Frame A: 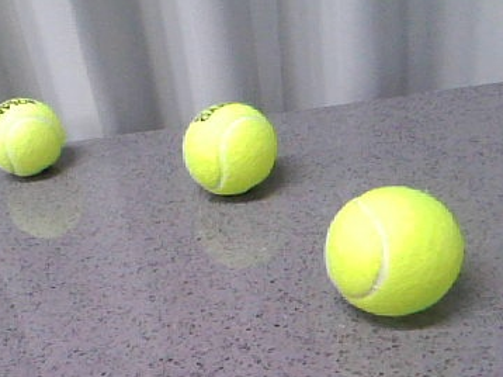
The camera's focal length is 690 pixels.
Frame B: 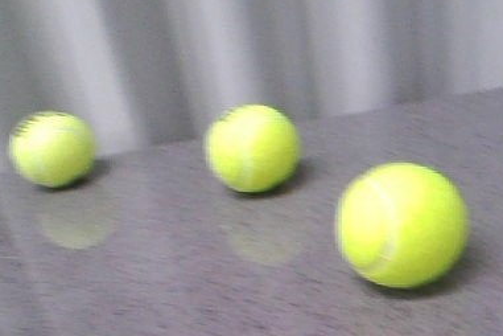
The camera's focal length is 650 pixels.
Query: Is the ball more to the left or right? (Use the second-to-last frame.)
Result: right
